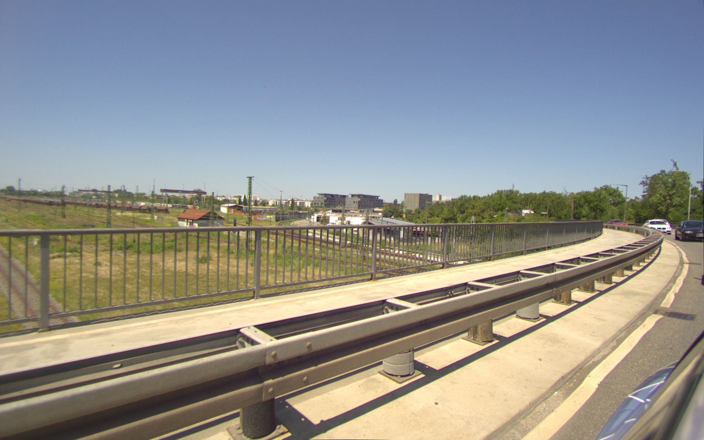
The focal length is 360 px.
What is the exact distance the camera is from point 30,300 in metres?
34.8

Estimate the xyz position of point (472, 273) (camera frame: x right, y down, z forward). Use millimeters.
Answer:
(2645, 1167, 7662)

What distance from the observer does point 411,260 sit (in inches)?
291

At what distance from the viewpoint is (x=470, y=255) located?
9.03 m

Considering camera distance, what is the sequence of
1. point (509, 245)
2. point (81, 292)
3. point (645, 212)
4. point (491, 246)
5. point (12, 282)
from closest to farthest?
point (491, 246) → point (509, 245) → point (81, 292) → point (12, 282) → point (645, 212)

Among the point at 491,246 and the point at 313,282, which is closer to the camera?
the point at 491,246

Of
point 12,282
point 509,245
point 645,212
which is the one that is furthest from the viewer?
point 645,212

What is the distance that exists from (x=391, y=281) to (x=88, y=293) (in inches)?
1296

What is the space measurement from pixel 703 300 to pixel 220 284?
138 feet

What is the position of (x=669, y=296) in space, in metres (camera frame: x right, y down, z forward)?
(5.98, 1.43, 6.75)

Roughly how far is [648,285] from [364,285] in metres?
37.9

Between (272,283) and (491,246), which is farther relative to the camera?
(272,283)

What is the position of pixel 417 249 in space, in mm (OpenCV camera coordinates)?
(1458, 682, 7555)

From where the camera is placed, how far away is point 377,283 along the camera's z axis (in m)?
46.1

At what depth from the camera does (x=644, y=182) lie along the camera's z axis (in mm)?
67669

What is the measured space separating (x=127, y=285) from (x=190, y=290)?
7240 mm

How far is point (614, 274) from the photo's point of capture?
7.40 meters

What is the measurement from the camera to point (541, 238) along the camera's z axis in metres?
12.6

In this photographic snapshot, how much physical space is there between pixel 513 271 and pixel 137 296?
121 ft

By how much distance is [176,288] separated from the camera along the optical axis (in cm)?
3996

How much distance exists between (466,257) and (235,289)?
116ft

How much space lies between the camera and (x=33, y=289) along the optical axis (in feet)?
127

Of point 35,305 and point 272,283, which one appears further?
point 272,283
